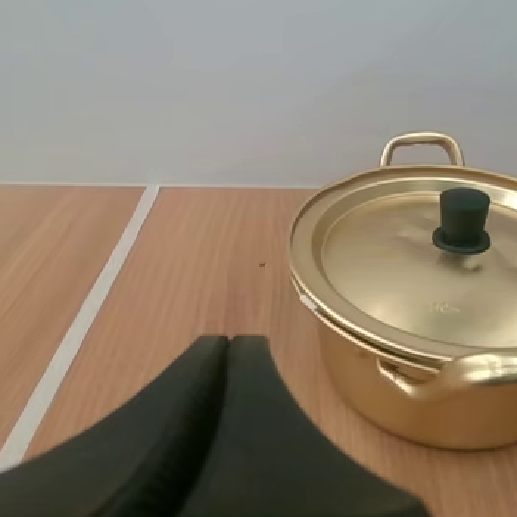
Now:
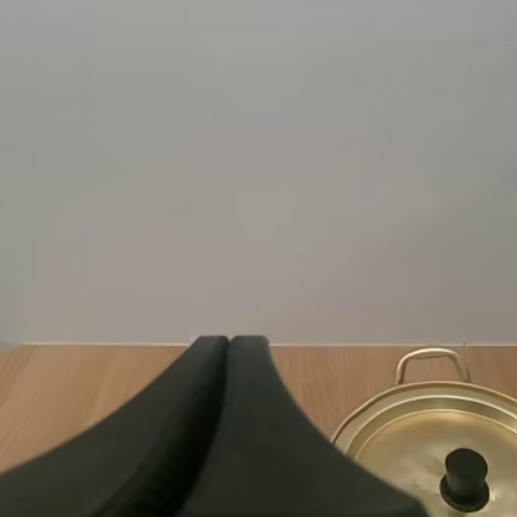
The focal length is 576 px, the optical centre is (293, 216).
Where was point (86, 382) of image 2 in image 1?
[27, 213]
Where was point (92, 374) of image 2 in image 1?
[34, 207]
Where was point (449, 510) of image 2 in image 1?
[444, 254]
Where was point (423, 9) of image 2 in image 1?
out of view
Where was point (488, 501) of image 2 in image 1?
[489, 247]
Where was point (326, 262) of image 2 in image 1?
[303, 78]
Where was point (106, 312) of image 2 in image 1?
[55, 143]
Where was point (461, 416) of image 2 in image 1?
hidden
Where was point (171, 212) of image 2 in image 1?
[130, 7]
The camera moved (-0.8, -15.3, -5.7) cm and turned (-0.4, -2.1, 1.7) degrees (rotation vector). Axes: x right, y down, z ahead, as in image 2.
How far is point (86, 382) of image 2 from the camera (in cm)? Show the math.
In image 1: (27, 213)
Lens distortion: small
With the camera's turn undone = (27, 213) rotated by (0.4, 2.1, -1.7) degrees = (52, 217)
Disparity in y = 217 − 382 = -165 px
Pixels from centre = 217 − 216 = 1 px
Depth = (focal length × move down − pixels from centre × move ahead) / disparity = (576 × (-15.3) − 1 × (-5.7)) / (-165) = (-8812.8 − (-5.7)) / (-165) = -8807.1 / (-165) = 53.4 cm
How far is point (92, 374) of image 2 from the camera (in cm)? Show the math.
In image 1: (34, 207)
Lens distortion: small
With the camera's turn undone = (34, 207) rotated by (0.4, 2.1, -1.7) degrees = (59, 210)
Disparity in y = 210 − 374 = -164 px
Pixels from centre = 210 − 216 = -6 px
Depth = (focal length × move down − pixels from centre × move ahead) / disparity = (576 × (-15.3) − (-6) × (-5.7)) / (-164) = (-8812.8 − 34.2) / (-164) = -8847 / (-164) = 53.9 cm
